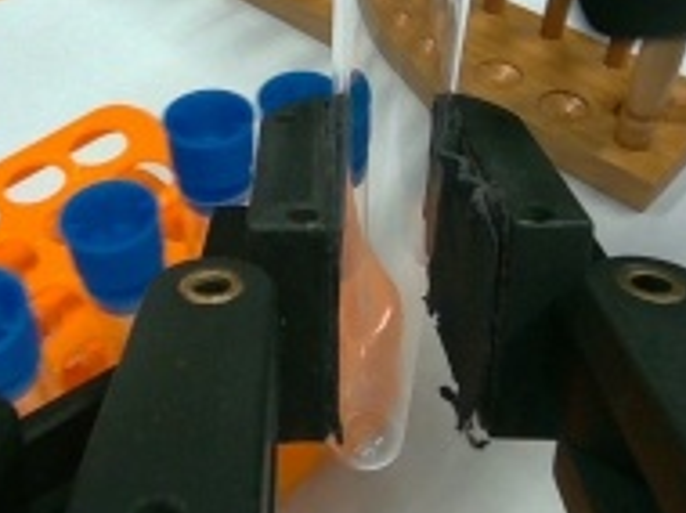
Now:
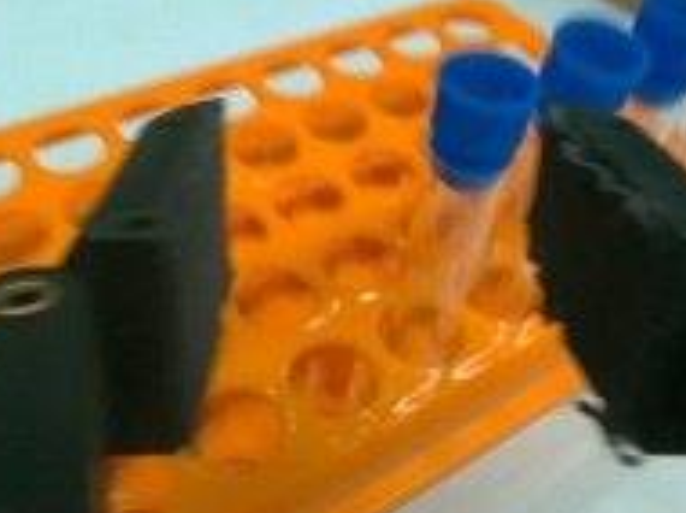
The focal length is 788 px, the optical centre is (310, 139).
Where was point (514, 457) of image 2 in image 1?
out of view
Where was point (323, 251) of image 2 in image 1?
out of view
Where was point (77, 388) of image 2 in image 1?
on the gripper
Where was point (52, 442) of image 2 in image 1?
on the gripper
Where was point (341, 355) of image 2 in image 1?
out of view
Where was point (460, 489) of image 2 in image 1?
out of view
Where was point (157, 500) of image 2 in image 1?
out of view
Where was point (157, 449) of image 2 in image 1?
on the gripper
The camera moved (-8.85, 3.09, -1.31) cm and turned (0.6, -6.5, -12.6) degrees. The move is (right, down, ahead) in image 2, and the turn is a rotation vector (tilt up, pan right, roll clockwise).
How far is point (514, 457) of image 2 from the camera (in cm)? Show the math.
Same point in image 1: out of view, so can't triangulate
Estimated depth ~ 19.8 cm
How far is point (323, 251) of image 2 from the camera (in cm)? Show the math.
Same point in image 1: out of view, so can't triangulate
Estimated depth ~ 18.2 cm
